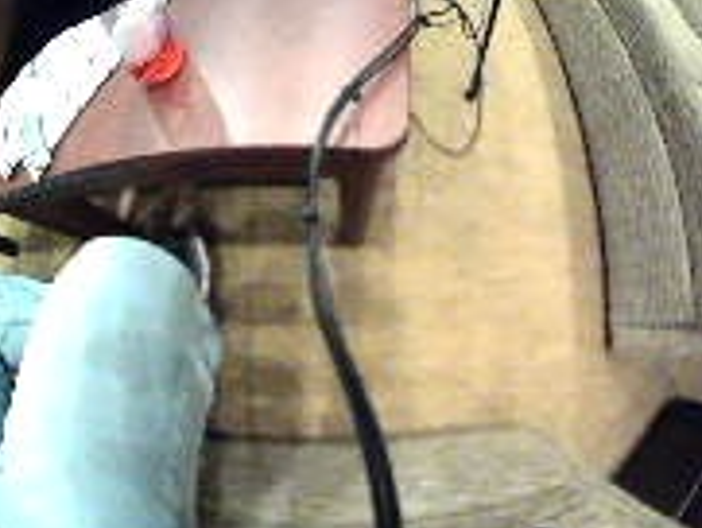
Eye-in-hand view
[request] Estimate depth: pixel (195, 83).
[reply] 10.8 in
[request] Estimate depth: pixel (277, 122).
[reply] 10.4 in
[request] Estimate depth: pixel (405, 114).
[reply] 10.9 in
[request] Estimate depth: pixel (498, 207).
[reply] 26.5 in
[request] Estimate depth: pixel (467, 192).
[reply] 26.9 in
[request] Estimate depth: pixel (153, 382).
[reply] 6.8 in
